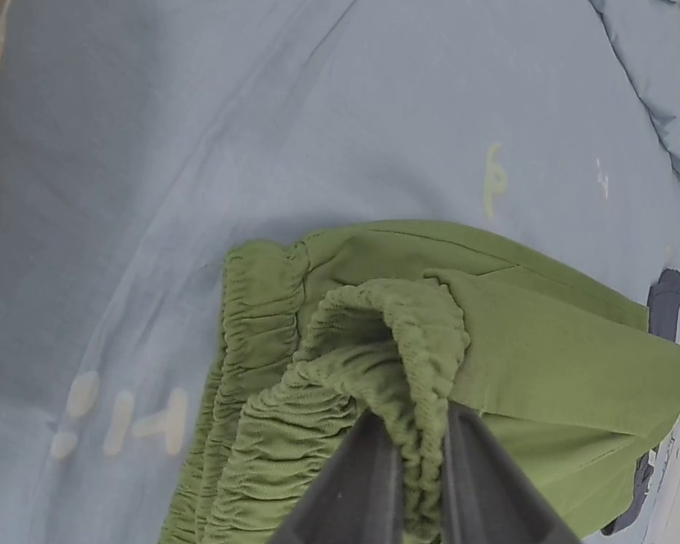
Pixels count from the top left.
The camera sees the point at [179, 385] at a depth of 5.5 inches.
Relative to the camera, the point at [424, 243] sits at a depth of 7.4 inches.
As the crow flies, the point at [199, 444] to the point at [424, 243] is 5.3 inches.
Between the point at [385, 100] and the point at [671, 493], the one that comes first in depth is the point at [385, 100].
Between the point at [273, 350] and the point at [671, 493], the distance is 41.2 inches.
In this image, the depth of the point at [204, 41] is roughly 5.2 inches.
